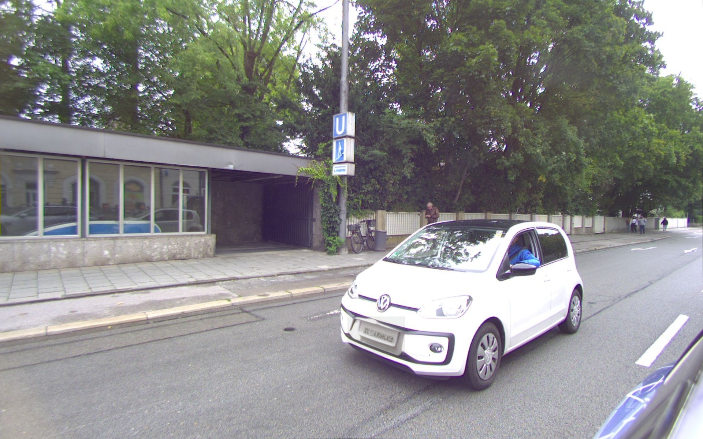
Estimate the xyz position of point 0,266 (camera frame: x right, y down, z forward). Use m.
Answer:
(-7.05, 1.01, 7.41)

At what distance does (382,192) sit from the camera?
558 inches

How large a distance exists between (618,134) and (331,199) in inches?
621

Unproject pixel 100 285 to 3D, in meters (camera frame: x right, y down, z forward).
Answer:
(-4.52, 1.24, 6.68)

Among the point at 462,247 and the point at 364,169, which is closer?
the point at 462,247

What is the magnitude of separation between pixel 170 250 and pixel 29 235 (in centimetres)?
281

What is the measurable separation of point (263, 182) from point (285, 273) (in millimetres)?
7555

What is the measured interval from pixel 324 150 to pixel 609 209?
4178 cm

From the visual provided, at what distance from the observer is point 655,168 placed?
29.0 metres

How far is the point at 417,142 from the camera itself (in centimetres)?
1448

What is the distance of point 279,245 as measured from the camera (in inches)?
531

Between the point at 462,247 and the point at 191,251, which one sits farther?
the point at 191,251

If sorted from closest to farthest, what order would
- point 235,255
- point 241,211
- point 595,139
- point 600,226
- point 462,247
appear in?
point 462,247 → point 235,255 → point 241,211 → point 595,139 → point 600,226

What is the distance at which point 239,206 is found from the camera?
14843 mm

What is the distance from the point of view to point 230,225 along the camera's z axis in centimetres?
1461

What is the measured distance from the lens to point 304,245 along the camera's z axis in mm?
13053

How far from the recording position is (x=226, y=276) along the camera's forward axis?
7.82 m

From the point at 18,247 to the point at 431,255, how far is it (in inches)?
331

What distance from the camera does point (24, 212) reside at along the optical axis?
10605 mm

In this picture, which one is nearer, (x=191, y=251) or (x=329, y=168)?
(x=191, y=251)

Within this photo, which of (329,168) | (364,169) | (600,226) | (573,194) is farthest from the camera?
(600,226)

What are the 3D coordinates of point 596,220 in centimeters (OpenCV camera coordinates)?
(2134, 45, 3107)

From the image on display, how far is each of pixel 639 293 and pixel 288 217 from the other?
10.5m
